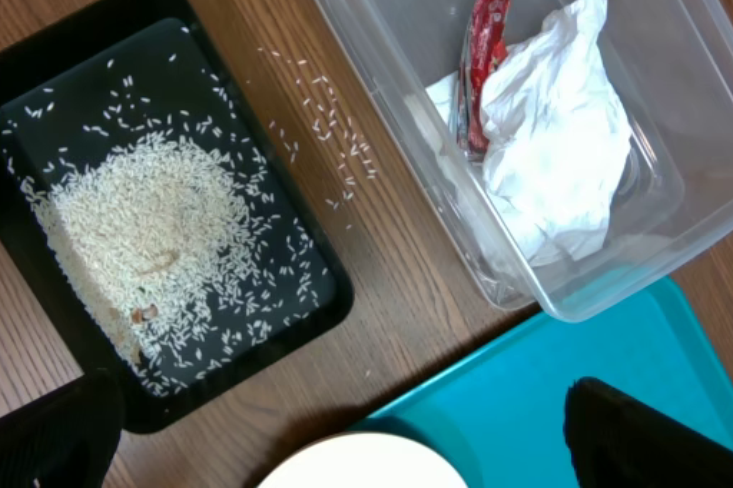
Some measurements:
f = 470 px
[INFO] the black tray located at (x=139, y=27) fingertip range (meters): 0.344
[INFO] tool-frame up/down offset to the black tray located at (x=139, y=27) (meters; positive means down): -0.058
